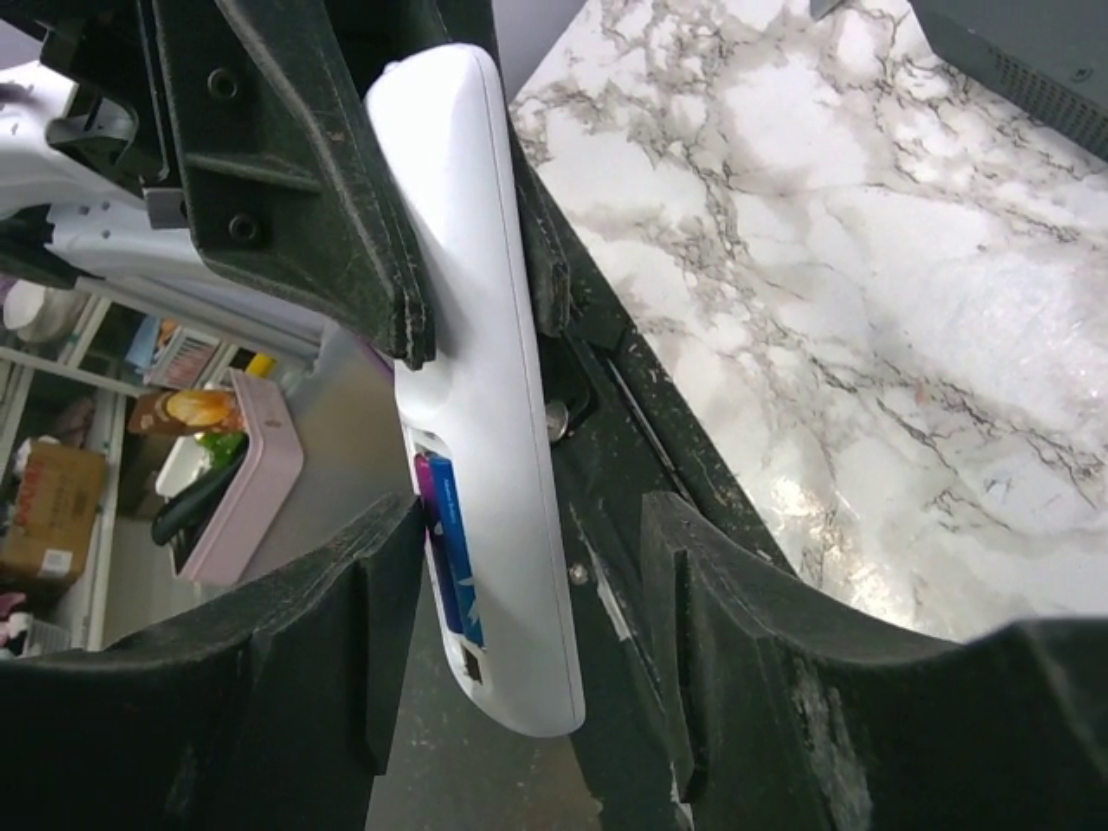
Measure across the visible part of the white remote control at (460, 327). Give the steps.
Real span: about 13.5 cm
Endpoints: (424, 52), (513, 729)
Apparent span = sqrt((513 - 424)^2 + (729 - 52)^2) = 683 px
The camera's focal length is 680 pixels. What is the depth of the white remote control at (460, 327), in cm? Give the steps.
Distance = focal length * real span / apparent span = 680 * 13.5 / 683 = 13.4 cm
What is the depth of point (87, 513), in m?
2.319
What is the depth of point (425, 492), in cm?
14.3
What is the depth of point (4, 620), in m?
2.163
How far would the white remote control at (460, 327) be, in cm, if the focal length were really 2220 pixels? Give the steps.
Distance = focal length * real span / apparent span = 2220 * 13.5 / 683 = 43.9 cm
